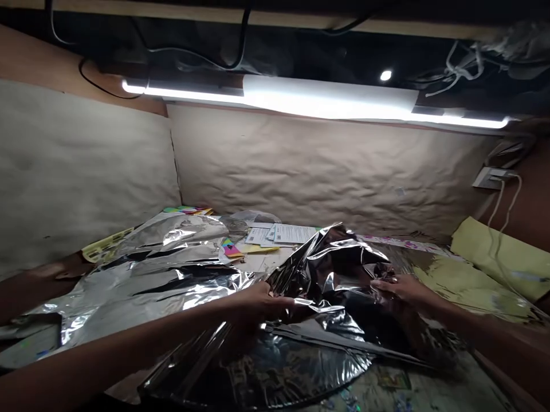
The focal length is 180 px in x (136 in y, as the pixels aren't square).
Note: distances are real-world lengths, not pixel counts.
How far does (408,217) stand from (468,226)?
215 millimetres

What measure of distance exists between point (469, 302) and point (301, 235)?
56.7 centimetres

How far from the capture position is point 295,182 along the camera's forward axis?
667 mm

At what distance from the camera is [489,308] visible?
41.0cm

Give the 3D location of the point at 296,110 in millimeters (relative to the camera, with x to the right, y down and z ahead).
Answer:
(50, -287, 401)

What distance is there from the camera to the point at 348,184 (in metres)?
0.637

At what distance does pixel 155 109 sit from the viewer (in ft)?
1.924

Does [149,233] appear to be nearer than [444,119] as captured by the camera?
No

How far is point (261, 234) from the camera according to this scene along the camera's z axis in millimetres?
685

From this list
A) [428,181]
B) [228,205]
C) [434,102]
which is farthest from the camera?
[228,205]

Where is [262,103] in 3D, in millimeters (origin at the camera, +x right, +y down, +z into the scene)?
(-26, -301, 406)

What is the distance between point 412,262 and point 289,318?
485 mm

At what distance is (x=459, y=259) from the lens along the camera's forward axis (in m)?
0.595

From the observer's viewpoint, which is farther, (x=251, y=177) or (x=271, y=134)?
(x=251, y=177)

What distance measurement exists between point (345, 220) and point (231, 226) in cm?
46.1

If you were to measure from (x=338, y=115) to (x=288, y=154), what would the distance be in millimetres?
248

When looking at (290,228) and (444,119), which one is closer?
(444,119)

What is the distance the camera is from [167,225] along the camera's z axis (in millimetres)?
712

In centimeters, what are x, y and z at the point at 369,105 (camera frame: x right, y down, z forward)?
(20.3, -28.5, 35.8)

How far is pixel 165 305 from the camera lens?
40.9 centimetres

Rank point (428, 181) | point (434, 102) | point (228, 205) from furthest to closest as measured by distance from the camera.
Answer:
1. point (228, 205)
2. point (428, 181)
3. point (434, 102)

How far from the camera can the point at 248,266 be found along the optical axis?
1.721 ft

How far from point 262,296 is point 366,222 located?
0.558m
